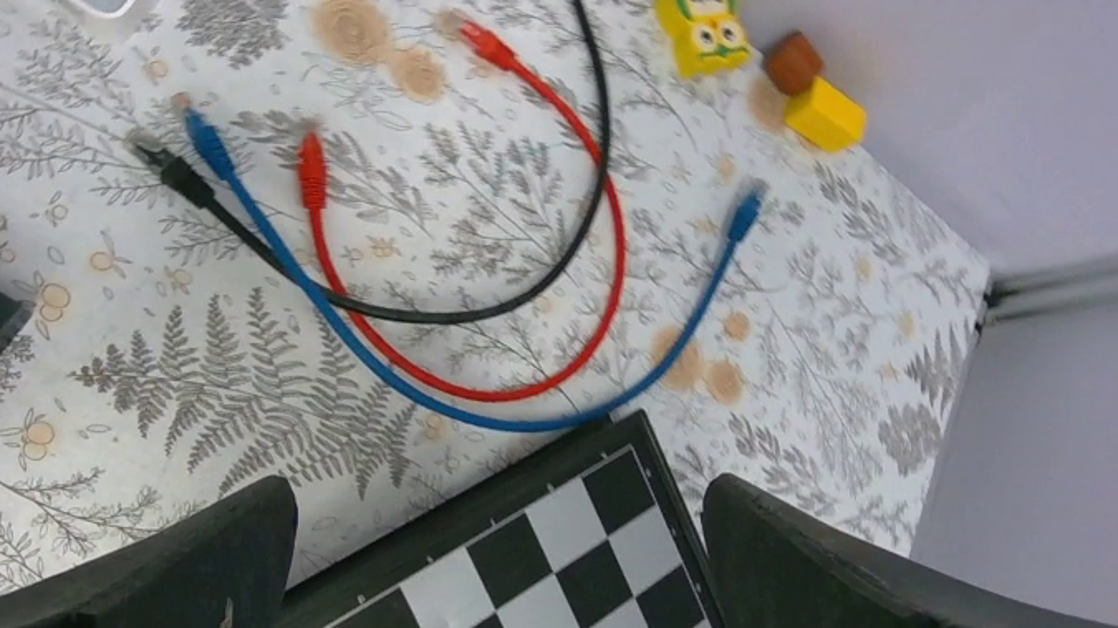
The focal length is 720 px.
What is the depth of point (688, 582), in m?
0.39
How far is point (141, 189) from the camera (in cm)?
32.8
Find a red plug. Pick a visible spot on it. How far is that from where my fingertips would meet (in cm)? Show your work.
Where the fingertips would meet: pixel (498, 491), depth: about 14.9 cm
Red plug: pixel (312, 171), depth: about 34.9 cm
Forward = object depth - fingertip depth = 34.9 - 14.9 = 20.0 cm
Right of the fingertips: about -9.2 cm
Down from the fingertips: about -13.1 cm
Straight-line distance = sqrt(forward^2 + right^2 + down^2) = sqrt(20.0^2 + (-9.2)^2 + (-13.1)^2) = 25.6 cm
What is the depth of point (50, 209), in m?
0.31
